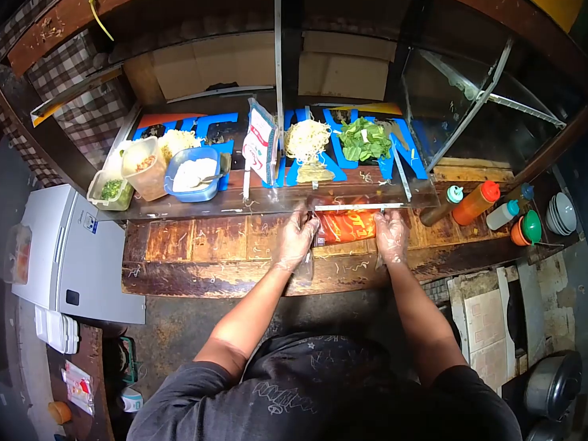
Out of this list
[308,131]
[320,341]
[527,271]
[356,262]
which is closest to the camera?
[320,341]

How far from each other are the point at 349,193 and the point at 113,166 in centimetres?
62.9

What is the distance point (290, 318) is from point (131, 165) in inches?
46.64

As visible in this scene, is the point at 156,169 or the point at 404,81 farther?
the point at 404,81

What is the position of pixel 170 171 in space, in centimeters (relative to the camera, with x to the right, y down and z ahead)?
(-28.0, -10.9, 49.7)

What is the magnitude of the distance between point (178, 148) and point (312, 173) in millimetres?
335

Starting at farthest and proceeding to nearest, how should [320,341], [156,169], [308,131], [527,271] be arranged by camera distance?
[527,271], [308,131], [156,169], [320,341]

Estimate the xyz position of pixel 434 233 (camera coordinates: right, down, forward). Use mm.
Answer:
(405, 39, 629)

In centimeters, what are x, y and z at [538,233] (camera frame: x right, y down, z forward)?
(82.1, 4.9, 51.7)

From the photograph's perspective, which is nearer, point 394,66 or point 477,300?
point 394,66

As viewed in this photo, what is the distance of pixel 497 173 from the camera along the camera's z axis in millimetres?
562

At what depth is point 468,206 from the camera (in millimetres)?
576

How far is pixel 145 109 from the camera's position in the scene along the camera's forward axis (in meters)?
0.655

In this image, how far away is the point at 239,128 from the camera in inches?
23.87

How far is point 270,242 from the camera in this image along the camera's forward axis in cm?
62.2

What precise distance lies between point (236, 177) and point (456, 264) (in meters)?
0.644

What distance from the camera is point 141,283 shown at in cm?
57.3

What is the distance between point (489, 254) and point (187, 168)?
0.914 meters

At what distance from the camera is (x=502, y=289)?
81.5cm

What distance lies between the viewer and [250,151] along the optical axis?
498 millimetres

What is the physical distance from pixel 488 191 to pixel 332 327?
117.3cm

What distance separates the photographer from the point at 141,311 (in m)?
1.307

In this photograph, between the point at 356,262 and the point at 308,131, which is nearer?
the point at 308,131
